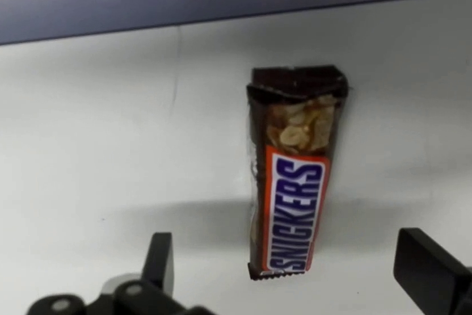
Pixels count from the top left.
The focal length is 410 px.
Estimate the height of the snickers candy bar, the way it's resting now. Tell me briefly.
As it sits, the snickers candy bar is 1.8 cm tall.
